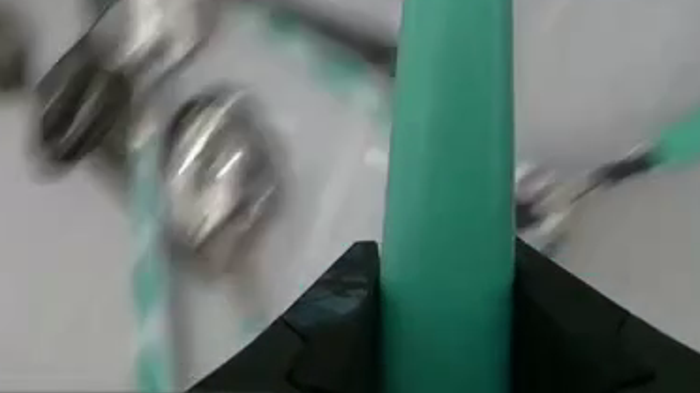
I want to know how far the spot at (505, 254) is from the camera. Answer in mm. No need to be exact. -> 85 millimeters
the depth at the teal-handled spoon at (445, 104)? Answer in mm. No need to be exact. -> 88 millimeters
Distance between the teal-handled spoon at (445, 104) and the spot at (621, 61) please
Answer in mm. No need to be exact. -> 140 millimeters
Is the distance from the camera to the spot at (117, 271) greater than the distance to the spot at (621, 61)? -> yes
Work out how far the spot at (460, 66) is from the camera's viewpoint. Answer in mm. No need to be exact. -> 89 millimeters
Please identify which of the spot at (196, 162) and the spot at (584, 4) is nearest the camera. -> the spot at (584, 4)
